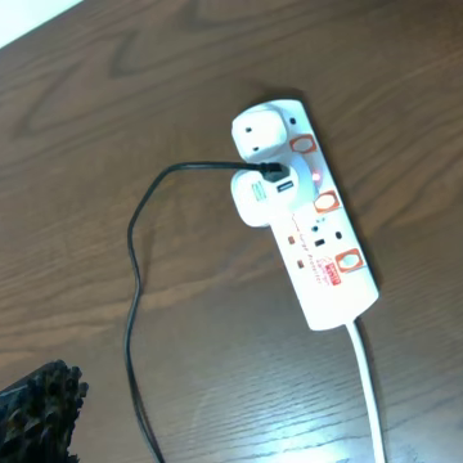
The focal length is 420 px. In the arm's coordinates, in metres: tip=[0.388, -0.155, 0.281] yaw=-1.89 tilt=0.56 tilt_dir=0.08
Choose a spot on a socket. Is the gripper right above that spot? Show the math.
Socket: pixel (302, 211)
Going straight down, the gripper lands at: (344, 298)
Offset right in the picture ≈ -0.034 m
Offset up in the picture ≈ 0.074 m
Picture right, in the arm's axes = (cos(yaw), sin(yaw)) = (cos(-1.89), sin(-1.89)) = (-0.314, -0.949)
Picture up, in the arm's axes = (-sin(yaw), cos(yaw)) = (0.949, -0.314)
Move = offset right × picture right + offset up × picture up = -0.034 × (-0.314, -0.949) + 0.074 × (0.949, -0.314) = (0.081, 0.009) m
Target = tip + move = (0.388, -0.155) + (0.081, 0.009) = (0.469, -0.146) m
Distance to move = √(0.081² + 0.009²) = 0.081 m
Lined up (within 0.02 m)? 0.081 ≥ 0.02, so no
